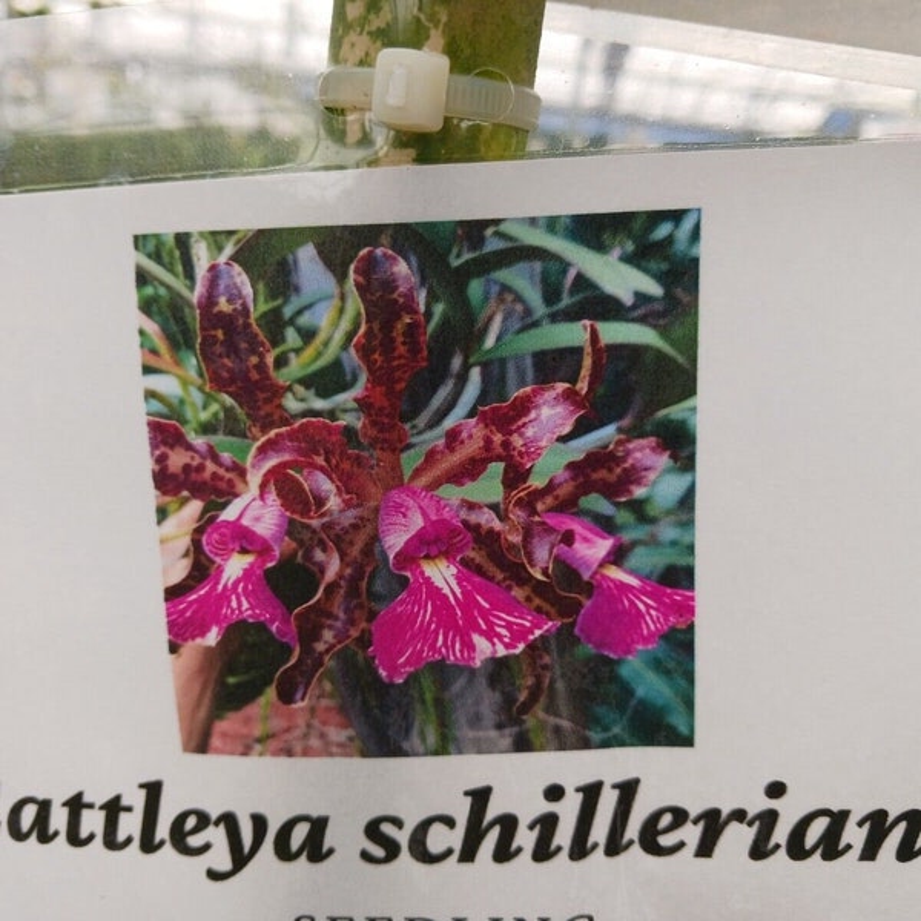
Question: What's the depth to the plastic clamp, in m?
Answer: About 0.141 m

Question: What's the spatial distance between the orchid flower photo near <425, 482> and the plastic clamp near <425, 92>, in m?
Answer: About 0.042 m

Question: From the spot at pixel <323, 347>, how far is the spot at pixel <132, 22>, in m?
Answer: About 0.045 m

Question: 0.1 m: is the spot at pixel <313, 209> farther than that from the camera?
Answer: Yes

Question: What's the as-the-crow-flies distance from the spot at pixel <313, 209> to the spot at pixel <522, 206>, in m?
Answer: About 0.023 m

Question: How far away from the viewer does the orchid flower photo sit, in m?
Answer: About 0.150 m

